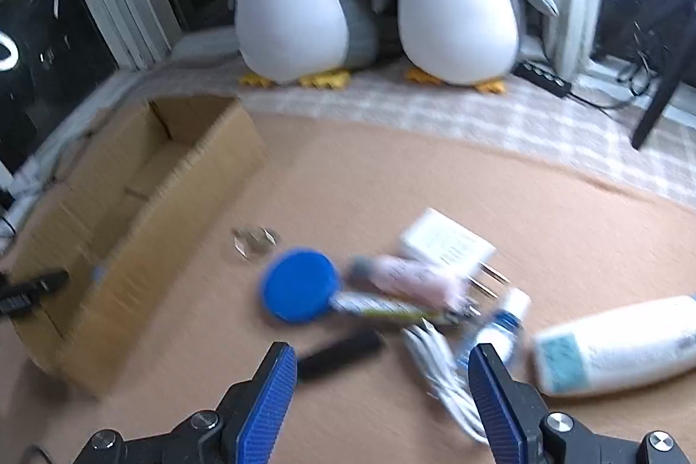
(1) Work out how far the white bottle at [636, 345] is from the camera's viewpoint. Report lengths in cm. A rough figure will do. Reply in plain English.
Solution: The photo places the white bottle at [636, 345] at a depth of 16cm.
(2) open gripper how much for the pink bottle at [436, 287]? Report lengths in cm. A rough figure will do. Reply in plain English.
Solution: The pink bottle at [436, 287] has a width of 2cm.
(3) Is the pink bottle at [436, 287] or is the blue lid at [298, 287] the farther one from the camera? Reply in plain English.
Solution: Between the blue lid at [298, 287] and the pink bottle at [436, 287], the one that lies farther from the camera is the blue lid.
